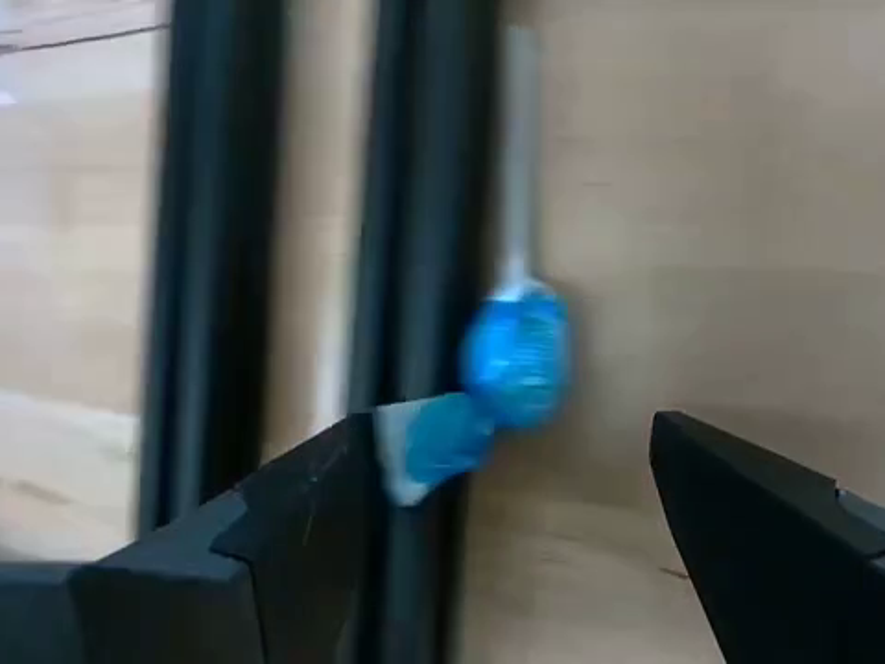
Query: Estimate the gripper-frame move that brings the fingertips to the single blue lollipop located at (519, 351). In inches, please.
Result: left: 0.0 in; up: 0.7 in; forward: 0.1 in
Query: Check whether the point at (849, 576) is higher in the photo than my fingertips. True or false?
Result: false
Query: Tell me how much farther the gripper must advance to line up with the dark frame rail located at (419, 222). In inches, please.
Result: about 0.6 in
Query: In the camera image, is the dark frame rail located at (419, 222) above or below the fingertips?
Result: above
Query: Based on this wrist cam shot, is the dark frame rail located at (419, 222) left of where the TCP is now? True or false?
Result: true
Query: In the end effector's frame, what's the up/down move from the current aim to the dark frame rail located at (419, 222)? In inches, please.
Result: up: 1.5 in
